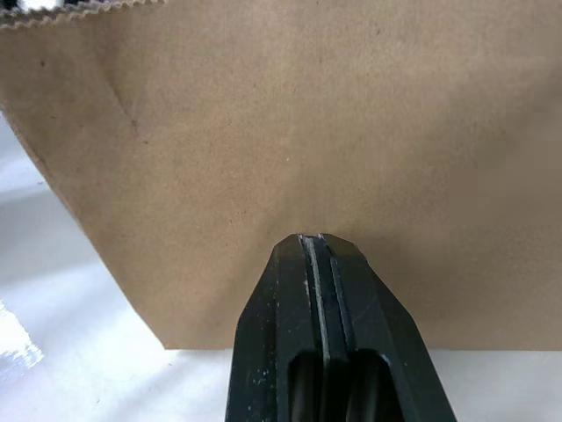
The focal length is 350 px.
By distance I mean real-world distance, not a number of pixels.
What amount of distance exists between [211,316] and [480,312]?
0.285 feet

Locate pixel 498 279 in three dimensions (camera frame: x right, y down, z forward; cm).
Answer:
(6.4, 1.9, 9.8)

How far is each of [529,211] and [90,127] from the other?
4.22 inches

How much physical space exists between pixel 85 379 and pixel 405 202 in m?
0.14

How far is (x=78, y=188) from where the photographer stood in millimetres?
89

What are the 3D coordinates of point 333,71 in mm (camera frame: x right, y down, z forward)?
(12, -29, 73)

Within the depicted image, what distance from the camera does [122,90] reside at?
0.08 m

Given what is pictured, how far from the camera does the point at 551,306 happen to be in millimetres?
102

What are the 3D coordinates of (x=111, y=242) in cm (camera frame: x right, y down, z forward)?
(-4.8, 0.9, 10.0)

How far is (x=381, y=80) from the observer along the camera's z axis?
0.07 meters

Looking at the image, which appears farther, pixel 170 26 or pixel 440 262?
pixel 440 262

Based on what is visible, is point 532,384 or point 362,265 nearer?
point 362,265

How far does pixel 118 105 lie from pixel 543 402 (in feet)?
0.52

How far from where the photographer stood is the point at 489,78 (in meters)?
0.07

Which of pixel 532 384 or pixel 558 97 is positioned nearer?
pixel 558 97

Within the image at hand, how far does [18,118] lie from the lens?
77mm

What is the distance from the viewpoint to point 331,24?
6.8cm

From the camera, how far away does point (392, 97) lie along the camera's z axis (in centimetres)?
7.4

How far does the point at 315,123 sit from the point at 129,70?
0.04 metres

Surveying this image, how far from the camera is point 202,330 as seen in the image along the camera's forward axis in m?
0.12

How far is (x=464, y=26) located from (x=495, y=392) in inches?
4.68
